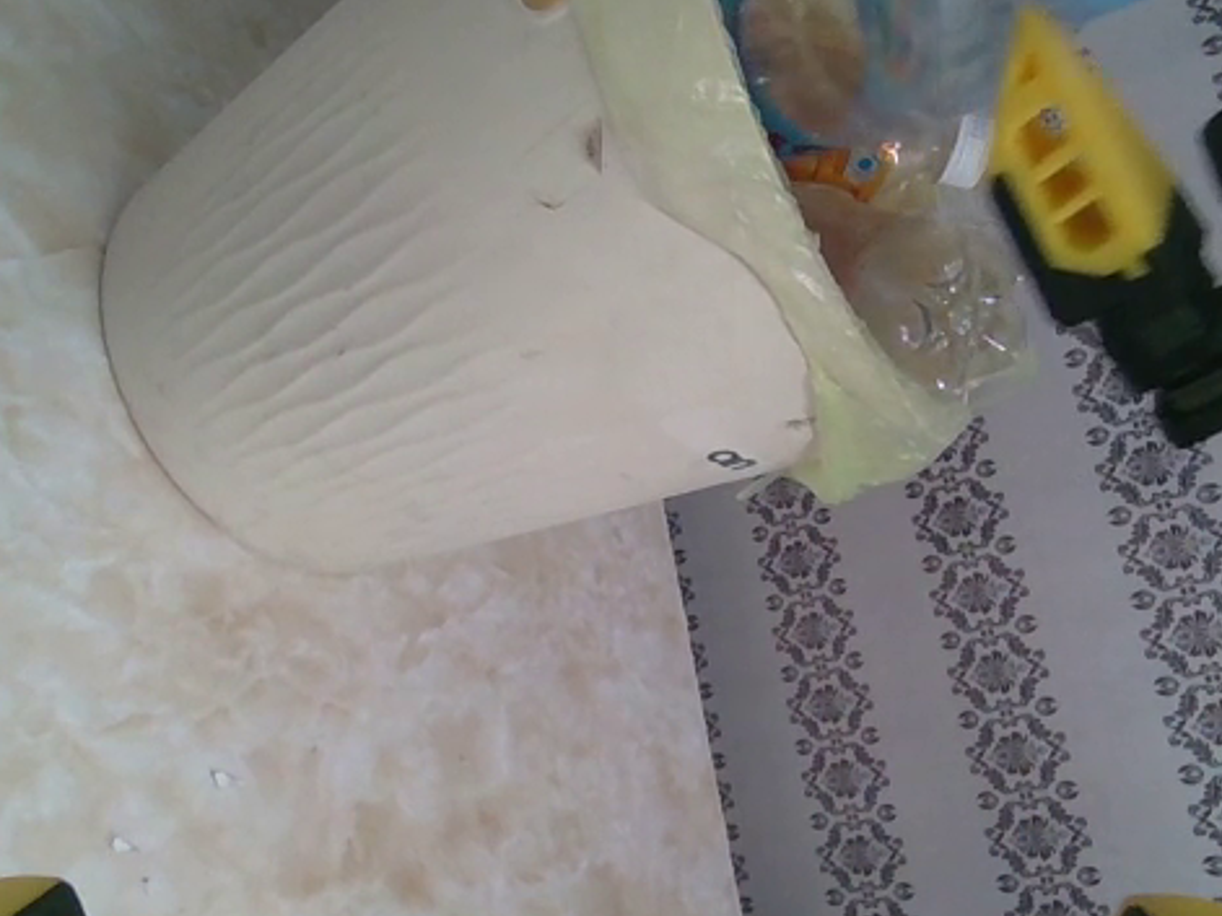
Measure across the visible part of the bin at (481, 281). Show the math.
Physical size: about 20.5 cm
Edges: (325, 19), (601, 513)
Size in the image = sqrt((601 - 325)^2 + (513 - 19)^2) = 566 px
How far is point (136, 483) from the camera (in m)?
0.430
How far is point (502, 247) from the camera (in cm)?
30.8
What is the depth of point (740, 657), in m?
0.863
